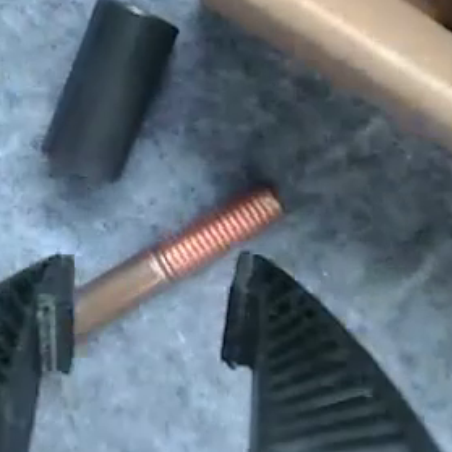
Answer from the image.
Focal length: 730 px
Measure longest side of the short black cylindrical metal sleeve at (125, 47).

0.035 m

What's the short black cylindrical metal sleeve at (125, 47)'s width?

0.017 m

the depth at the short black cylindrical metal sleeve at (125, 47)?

0.142 m

